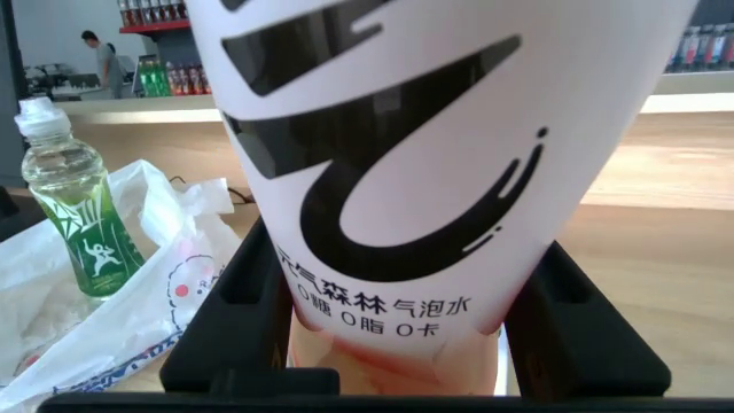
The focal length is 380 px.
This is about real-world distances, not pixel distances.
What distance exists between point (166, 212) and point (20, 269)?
17.1cm

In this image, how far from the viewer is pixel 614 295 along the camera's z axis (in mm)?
379

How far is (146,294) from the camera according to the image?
35.0 centimetres

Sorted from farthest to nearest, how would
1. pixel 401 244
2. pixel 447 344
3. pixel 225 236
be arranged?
1. pixel 225 236
2. pixel 447 344
3. pixel 401 244

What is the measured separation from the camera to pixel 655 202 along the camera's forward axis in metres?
0.526

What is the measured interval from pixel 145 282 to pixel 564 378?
0.377 m

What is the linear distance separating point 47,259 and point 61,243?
2.4cm

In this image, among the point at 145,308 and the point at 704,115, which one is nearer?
the point at 145,308

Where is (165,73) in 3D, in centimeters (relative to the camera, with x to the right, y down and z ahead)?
(-119.2, -79.9, 223.3)

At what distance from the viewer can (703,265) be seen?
0.408 m

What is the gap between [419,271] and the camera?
0.065 m

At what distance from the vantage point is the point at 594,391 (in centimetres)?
6.4

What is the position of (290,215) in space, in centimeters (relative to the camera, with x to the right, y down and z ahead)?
(-1.3, 0.1, 6.3)

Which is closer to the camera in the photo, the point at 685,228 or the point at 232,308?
the point at 232,308

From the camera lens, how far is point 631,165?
0.513 m

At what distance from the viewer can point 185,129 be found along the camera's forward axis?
70.1 cm

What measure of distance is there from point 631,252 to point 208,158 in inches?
27.22

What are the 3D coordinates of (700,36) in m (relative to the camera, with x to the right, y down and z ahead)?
(1.416, -0.728, 1.587)

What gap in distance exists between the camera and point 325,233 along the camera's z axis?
2.45 inches

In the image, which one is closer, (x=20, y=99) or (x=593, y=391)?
(x=593, y=391)

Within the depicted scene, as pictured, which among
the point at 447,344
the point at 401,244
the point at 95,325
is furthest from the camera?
the point at 95,325

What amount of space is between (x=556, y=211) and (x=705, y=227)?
0.573 metres

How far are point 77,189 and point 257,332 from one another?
0.413 meters
